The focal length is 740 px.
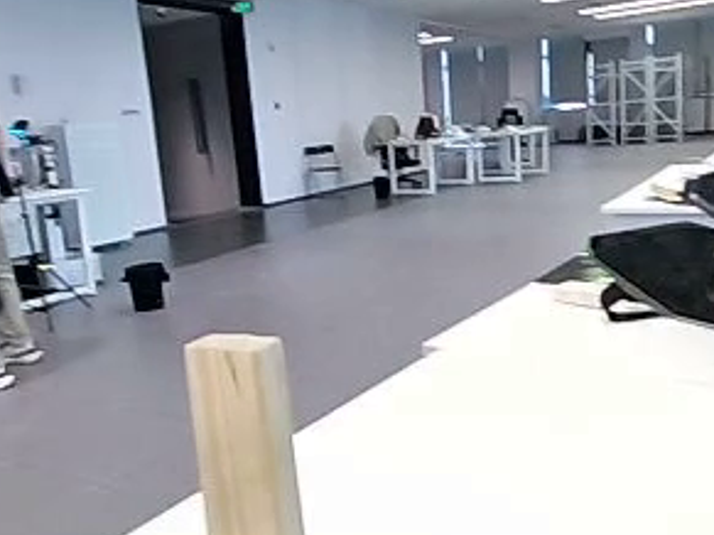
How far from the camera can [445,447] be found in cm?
58.8

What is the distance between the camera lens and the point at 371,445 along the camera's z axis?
59.6 cm

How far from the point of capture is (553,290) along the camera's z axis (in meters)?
0.987

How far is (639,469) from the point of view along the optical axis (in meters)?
0.554

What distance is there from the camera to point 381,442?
0.600 m

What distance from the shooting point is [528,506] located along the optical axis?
509mm

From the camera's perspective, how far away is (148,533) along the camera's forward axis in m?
0.493

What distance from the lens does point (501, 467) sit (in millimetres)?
556
